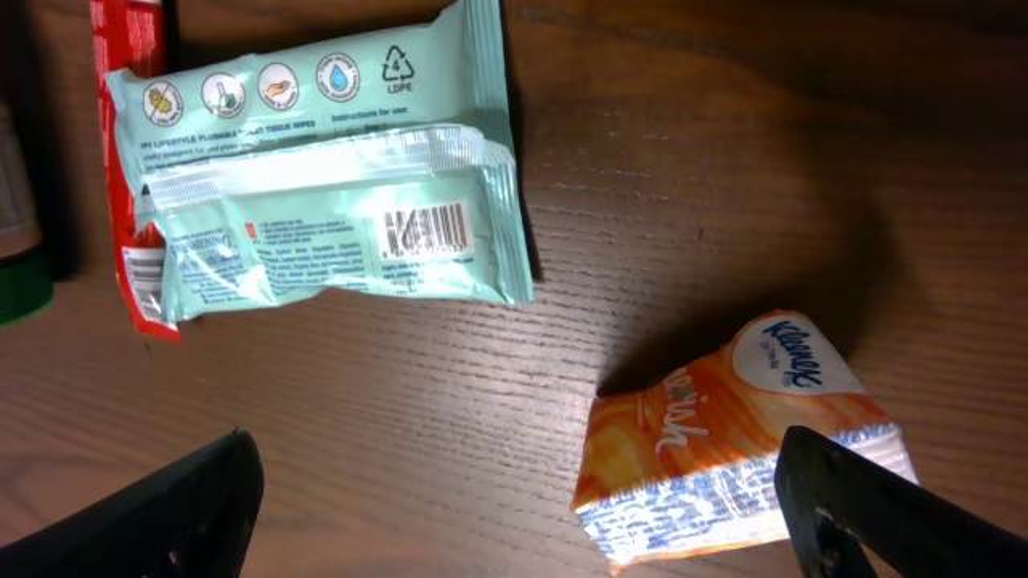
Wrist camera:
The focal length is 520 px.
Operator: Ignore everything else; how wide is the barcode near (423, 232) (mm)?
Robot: 14 millimeters
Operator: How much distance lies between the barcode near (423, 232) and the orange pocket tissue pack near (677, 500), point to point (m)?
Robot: 0.097 meters
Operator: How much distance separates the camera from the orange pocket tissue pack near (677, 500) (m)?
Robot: 0.119 meters
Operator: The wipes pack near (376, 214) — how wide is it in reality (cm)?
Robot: 4.4 centimeters
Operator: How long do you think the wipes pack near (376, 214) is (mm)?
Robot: 116 millimeters
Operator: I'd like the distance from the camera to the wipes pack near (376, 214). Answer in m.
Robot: 0.153 meters
